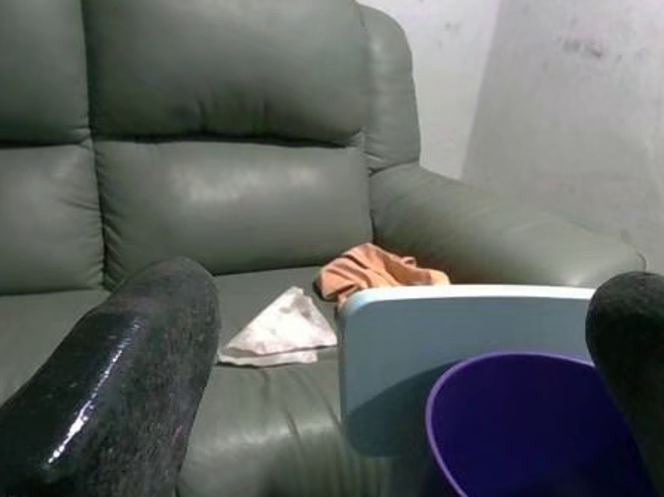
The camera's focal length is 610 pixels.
<question>Of the surface at (217, 187) and the surface at (376, 215), which lies nearer to the camera?</question>
<answer>The surface at (217, 187)</answer>
<question>What depth would a depth sensor at the camera report for the surface at (220, 224) in inches?</question>
<answer>40.7 inches</answer>
<question>Check whether the distance from the camera to the surface at (477, 341) is below 13 inches. Yes or no?</question>
<answer>No</answer>
